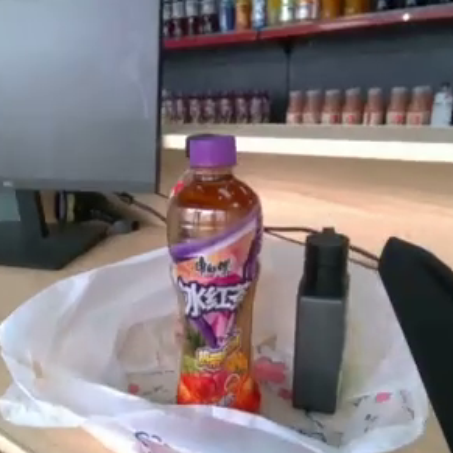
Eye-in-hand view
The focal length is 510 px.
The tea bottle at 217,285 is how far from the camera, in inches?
Maybe 13.1in.

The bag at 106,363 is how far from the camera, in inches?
Maybe 19.1in.

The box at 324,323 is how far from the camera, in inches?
Maybe 15.1in.

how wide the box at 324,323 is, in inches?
Approximately 1.4in.

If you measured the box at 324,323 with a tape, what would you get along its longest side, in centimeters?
Approximately 14.8cm.

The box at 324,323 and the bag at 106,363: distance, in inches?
Best guess: 8.1in.

